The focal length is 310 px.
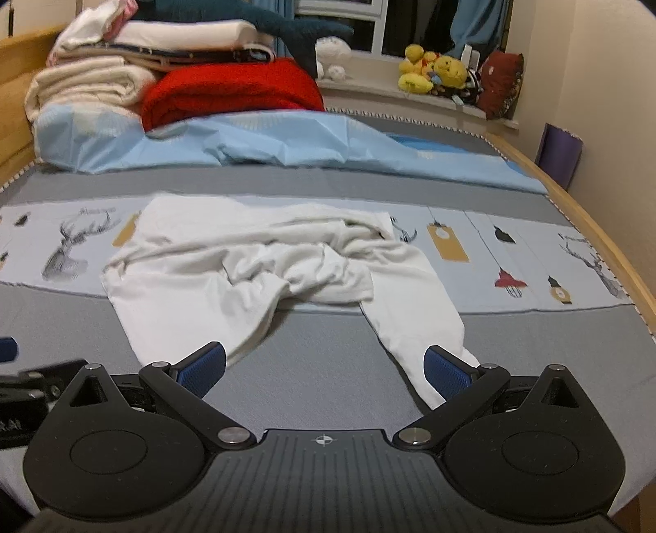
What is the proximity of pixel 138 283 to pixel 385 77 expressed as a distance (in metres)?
1.85

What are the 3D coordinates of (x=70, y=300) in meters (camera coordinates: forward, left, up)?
(0.370, 0.413, -0.042)

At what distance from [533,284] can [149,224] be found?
2.381 ft

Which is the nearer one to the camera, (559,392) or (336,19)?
(559,392)

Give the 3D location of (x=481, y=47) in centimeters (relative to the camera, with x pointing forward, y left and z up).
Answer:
(129.8, -94.7, 137.7)

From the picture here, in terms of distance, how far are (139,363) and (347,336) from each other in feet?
0.88

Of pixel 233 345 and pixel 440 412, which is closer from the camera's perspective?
pixel 440 412

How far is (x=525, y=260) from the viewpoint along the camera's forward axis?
54.8 cm

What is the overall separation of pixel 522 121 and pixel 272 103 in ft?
4.02

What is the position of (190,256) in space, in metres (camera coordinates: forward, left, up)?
(0.433, 0.203, 0.026)

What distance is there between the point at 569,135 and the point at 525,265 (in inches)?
38.50

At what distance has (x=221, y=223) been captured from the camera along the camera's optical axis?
0.50 metres

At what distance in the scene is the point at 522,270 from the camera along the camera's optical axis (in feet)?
1.71

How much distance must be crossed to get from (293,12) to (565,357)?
7.053ft

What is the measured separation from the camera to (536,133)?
108.9cm

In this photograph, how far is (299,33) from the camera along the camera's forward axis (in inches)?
29.48

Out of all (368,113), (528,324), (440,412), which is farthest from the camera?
(368,113)

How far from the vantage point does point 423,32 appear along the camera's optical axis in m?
1.57

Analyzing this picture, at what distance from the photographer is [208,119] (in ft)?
2.44

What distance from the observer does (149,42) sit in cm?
64.8

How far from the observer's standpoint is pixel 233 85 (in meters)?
0.69

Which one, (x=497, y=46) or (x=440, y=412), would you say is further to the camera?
(x=497, y=46)

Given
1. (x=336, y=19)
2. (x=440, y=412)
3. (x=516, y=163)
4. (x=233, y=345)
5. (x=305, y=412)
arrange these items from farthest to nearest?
(x=336, y=19)
(x=516, y=163)
(x=233, y=345)
(x=305, y=412)
(x=440, y=412)
